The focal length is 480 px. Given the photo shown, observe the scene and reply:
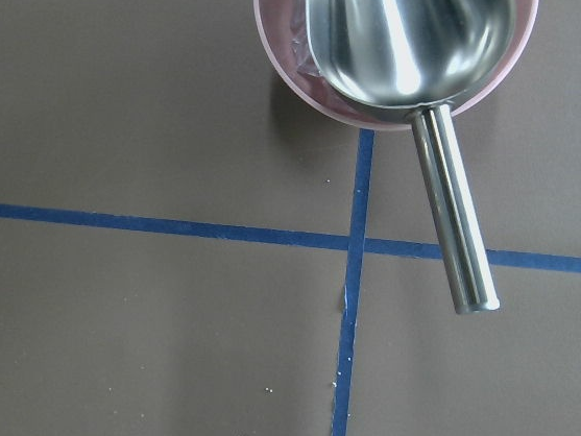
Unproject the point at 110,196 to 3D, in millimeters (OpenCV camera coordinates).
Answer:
(-129, -15, 346)

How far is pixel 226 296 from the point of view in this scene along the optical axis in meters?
0.335

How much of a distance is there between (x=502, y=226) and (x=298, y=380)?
0.558ft

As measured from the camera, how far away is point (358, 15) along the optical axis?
242 millimetres

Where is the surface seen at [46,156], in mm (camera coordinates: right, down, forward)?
(-177, -44, 353)

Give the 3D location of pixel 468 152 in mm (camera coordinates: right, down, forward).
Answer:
(118, -43, 318)

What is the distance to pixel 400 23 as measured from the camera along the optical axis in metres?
0.240

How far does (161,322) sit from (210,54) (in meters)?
0.191

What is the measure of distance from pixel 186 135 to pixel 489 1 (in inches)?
8.16

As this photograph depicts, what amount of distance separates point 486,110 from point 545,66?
0.153ft

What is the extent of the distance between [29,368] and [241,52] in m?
0.273

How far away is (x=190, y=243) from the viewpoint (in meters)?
0.339

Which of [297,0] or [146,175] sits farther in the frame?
[146,175]

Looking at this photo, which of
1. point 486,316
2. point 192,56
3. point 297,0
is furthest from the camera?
point 192,56

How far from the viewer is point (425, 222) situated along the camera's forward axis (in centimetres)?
32.0

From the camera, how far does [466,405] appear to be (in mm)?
315

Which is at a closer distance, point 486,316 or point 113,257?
point 486,316

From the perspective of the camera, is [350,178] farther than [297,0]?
Yes

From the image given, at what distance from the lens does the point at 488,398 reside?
1.028 feet

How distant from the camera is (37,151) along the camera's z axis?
1.160 feet

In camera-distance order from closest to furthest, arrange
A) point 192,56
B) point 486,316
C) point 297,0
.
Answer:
point 297,0 < point 486,316 < point 192,56

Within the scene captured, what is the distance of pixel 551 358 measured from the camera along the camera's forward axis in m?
0.309

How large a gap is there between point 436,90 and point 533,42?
13.1 centimetres
